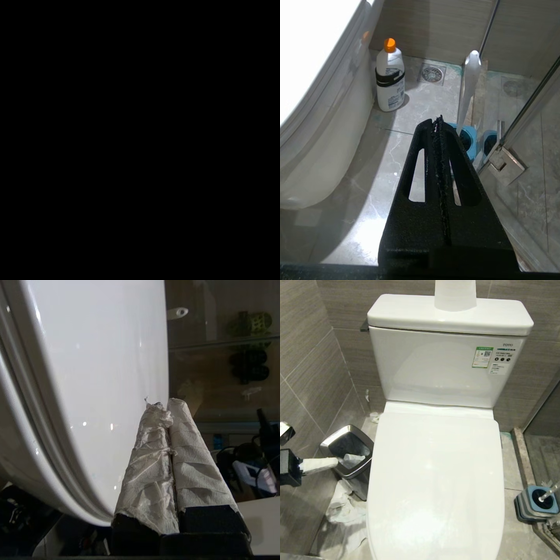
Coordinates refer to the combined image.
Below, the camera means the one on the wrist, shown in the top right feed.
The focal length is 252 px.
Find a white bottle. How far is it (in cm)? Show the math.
Pixel: (390, 78)
Opposite edges: (375, 74), (405, 74)
Apparent span = 405 - 375 = 30 px
True span ≈ 8.5 cm
Distance from the camera = focal length * true span / apparent span = 252 * 8.5 / 30 = 71.4 cm
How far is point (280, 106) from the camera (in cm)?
33.4
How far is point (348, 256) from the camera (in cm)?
63.1
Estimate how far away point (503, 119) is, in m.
0.44
